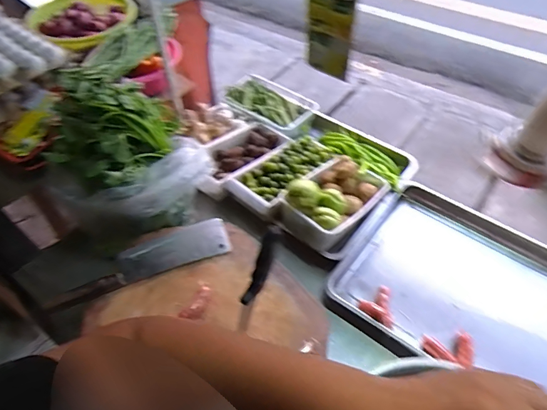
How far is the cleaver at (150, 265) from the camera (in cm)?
80.4
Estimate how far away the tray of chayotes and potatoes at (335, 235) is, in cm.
91.2
